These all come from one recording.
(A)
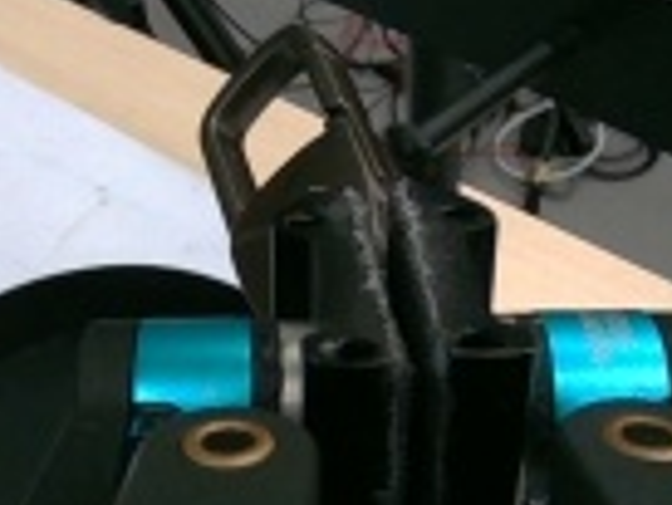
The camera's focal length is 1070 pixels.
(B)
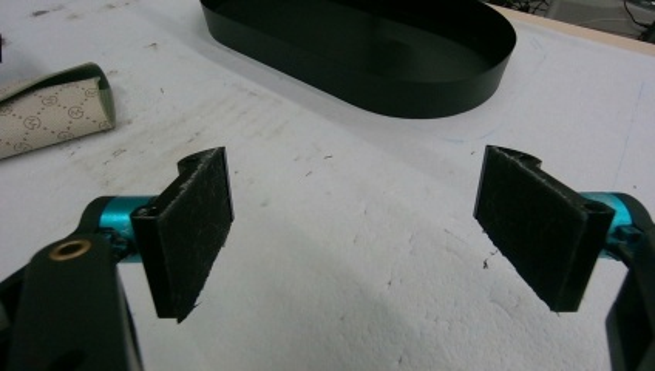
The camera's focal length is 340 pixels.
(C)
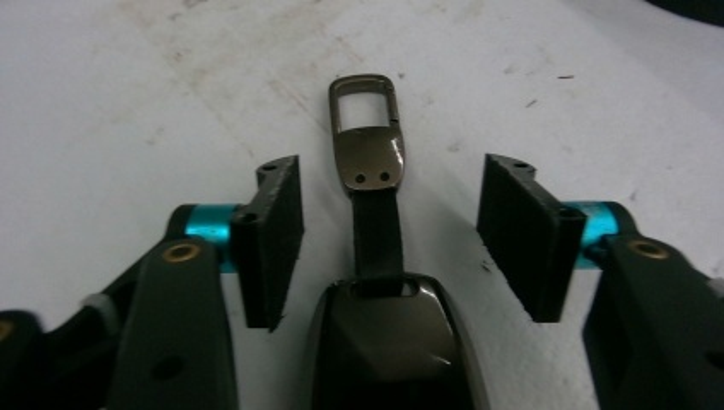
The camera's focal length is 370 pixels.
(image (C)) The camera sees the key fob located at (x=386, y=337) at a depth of 7.6 cm.
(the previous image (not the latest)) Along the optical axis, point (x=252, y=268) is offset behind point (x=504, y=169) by 6.6 cm.
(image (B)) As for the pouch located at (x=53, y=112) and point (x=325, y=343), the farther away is the pouch located at (x=53, y=112).
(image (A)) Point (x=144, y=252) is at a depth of 40.4 cm.
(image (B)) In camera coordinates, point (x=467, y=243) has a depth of 16.9 cm.
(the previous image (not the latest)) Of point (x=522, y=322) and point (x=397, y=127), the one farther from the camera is point (x=397, y=127).
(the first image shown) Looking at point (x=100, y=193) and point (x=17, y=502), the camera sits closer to point (x=17, y=502).
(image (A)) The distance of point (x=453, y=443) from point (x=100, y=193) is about 35.9 cm.
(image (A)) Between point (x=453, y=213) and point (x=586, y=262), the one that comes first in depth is point (x=453, y=213).
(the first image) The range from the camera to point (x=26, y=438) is 34.1 cm.
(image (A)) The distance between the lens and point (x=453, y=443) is 9.0 cm.
